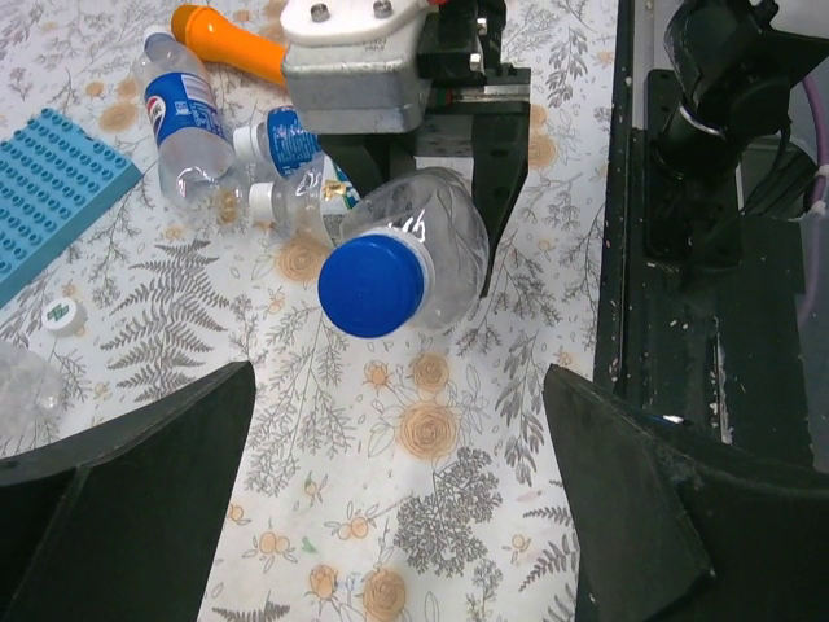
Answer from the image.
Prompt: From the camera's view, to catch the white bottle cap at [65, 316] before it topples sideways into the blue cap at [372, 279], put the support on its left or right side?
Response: Right.

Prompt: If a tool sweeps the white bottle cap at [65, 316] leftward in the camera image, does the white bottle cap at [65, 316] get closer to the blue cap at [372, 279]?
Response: No.

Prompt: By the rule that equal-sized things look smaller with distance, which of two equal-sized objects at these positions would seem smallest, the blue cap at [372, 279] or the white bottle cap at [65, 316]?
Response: The white bottle cap.

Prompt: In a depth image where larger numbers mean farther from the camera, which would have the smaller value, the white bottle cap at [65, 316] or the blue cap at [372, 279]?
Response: The blue cap.

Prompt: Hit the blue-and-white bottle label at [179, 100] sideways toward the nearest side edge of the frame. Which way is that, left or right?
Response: Left.

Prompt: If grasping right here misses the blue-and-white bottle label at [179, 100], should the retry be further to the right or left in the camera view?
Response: Left.

